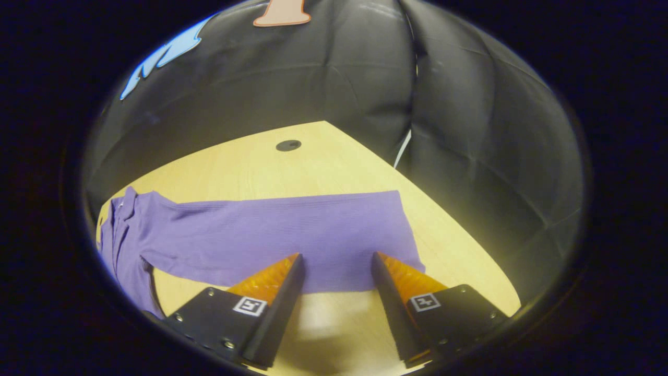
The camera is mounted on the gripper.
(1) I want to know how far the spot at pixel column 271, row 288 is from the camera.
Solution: 8 centimetres
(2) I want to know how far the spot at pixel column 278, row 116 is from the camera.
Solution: 42 centimetres
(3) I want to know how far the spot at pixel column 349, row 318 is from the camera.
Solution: 10 centimetres
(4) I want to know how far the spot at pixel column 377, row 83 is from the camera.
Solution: 41 centimetres
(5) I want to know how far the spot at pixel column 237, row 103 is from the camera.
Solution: 33 centimetres
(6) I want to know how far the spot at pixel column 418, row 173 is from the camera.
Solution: 50 centimetres
